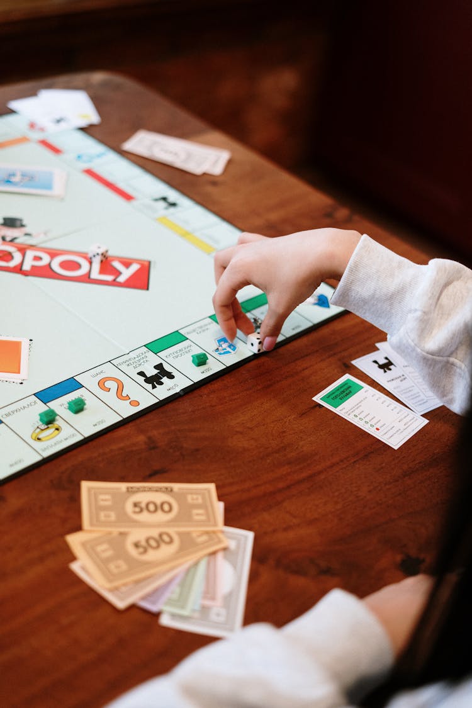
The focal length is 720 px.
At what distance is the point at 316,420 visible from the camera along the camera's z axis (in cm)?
95

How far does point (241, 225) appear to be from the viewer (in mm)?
1317

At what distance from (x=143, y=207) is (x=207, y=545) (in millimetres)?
739

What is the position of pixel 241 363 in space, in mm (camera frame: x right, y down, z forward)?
(8, 13, 1028)

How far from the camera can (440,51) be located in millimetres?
2729

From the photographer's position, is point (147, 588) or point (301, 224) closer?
point (147, 588)

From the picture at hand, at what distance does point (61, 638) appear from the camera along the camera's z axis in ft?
2.22

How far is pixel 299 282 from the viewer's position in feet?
3.30

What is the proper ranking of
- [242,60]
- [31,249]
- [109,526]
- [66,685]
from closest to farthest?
[66,685] < [109,526] < [31,249] < [242,60]

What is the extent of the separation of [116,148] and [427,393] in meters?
0.85

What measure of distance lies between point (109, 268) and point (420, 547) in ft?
2.11

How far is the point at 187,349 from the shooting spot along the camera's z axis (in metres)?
1.03

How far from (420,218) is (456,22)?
0.75m

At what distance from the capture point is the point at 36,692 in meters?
0.63

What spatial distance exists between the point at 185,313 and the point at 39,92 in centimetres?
85

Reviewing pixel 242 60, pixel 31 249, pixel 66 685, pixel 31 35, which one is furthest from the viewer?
pixel 242 60

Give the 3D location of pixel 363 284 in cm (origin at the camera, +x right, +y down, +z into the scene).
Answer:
(17, -9, 98)

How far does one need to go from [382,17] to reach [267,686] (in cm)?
285

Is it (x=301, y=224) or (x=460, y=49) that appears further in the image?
(x=460, y=49)

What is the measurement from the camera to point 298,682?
600 mm

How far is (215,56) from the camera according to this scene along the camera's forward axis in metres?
2.82

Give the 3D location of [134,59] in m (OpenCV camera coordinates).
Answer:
(-0.37, -1.07, 2.62)

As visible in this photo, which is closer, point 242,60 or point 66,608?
point 66,608
